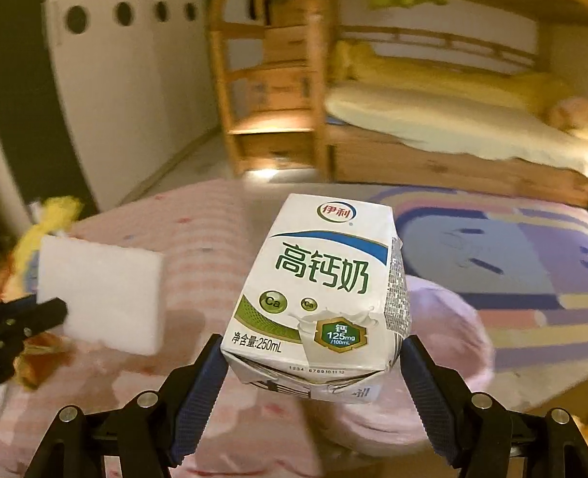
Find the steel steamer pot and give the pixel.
Not in the image.
